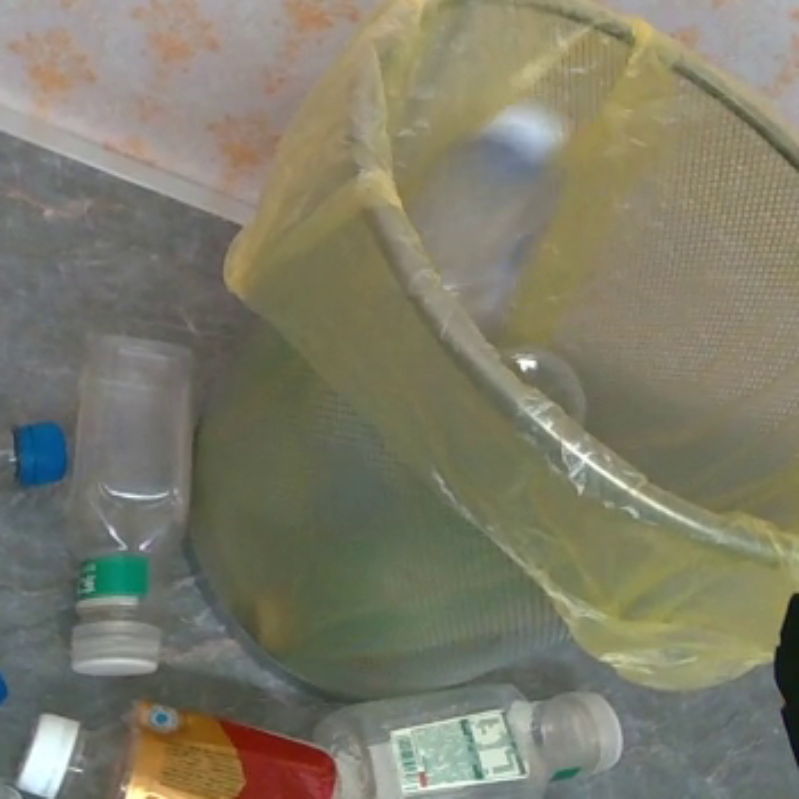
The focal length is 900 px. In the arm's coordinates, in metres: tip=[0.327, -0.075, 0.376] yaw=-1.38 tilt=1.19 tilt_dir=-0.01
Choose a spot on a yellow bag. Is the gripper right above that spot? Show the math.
Yellow bag: at (699, 546)
Spot straight below the gripper: below the picture
Gap right in the picture ≈ 0.155 m
Gap up in the picture ≈ 0.077 m
Picture right, in the arm's axes = (cos(yaw), sin(yaw)) = (cos(-1.38), sin(-1.38)) = (0.190, -0.982)
Picture up, in the arm's axes = (-sin(yaw), cos(yaw)) = (0.982, 0.190)
Move = gap right × picture right + gap up × picture up = 0.155 × (0.190, -0.982) + 0.077 × (0.982, 0.190) = (0.105, -0.138) m
Target = tip + move = (0.327, -0.075) + (0.105, -0.138) = (0.432, -0.213) m
Length of the move = √(0.105² + (-0.138)²) = 0.173 m
Lined up (within 0.02 m)? 0.173 ≥ 0.02, so no
